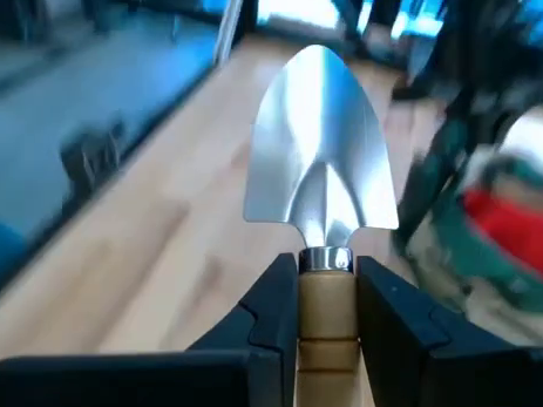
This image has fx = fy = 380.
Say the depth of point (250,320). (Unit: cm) 6.7 cm
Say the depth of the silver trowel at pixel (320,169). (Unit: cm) 10.8 cm
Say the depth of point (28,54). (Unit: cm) 223.5 cm
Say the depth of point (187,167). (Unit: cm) 42.7 cm
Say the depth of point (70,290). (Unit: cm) 31.3 cm
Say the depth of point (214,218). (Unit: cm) 37.8 cm
